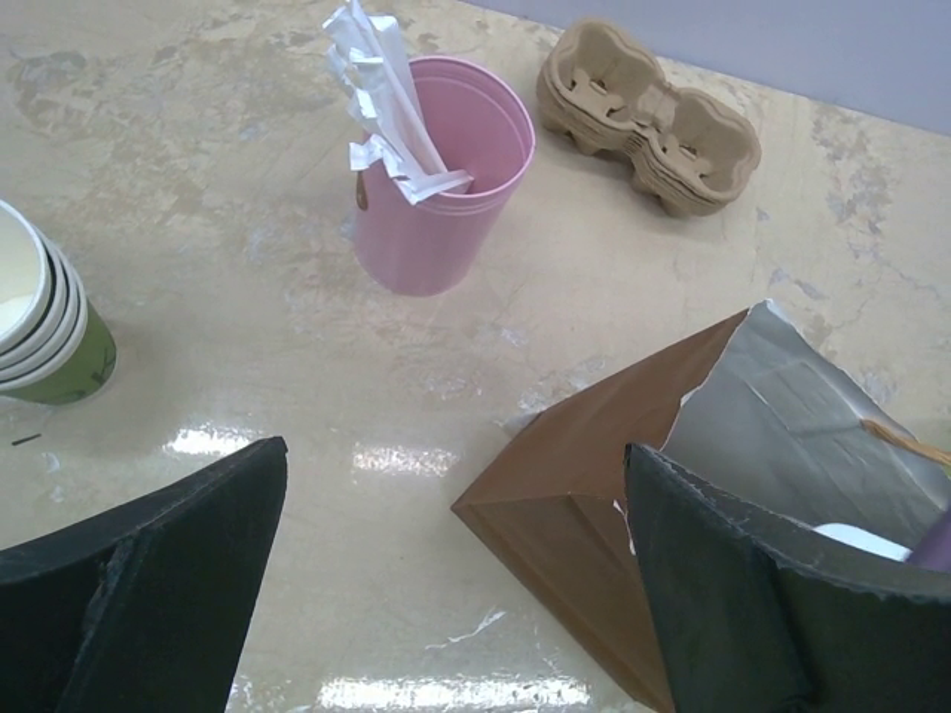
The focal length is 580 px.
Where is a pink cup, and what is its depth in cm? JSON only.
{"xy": [418, 248], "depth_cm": 40.7}
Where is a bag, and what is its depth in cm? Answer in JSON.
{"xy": [737, 401], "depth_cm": 29.3}
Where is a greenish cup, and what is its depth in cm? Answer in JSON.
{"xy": [78, 375], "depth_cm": 34.6}
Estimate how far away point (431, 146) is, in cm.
39.9
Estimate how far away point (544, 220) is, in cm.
54.2
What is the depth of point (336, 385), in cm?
45.0
